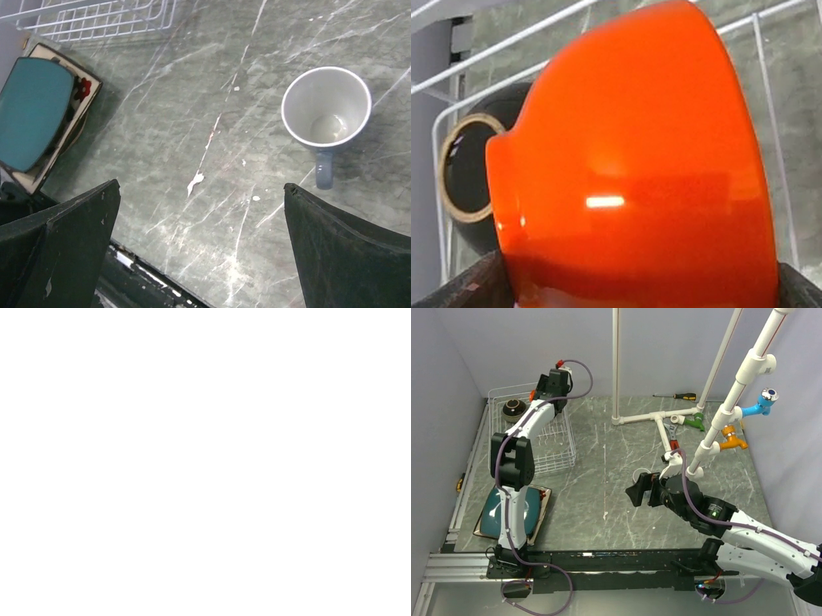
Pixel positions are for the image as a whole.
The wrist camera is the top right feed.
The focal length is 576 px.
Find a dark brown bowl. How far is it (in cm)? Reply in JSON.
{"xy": [456, 169], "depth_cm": 28.2}
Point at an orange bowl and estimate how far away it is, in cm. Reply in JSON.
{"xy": [633, 189], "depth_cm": 12.0}
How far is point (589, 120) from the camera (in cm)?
12.6
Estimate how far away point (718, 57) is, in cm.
12.8
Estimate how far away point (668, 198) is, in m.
0.120
